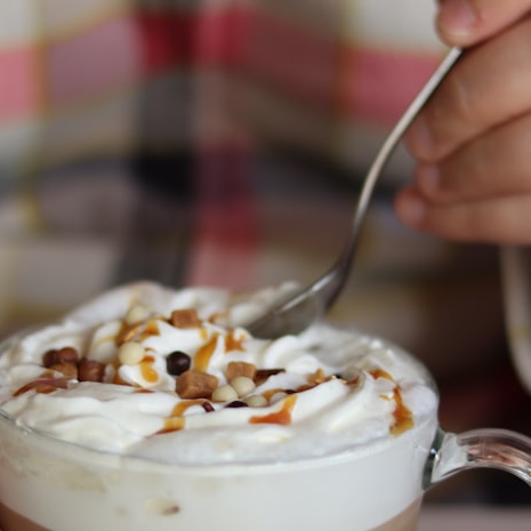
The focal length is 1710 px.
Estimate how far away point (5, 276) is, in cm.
53.3
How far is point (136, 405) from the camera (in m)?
0.300
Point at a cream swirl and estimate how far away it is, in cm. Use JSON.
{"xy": [204, 381], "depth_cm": 31.6}
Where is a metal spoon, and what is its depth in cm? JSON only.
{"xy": [338, 272], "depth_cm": 37.1}
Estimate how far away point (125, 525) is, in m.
0.296
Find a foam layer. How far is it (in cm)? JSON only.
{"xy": [203, 445], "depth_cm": 29.0}
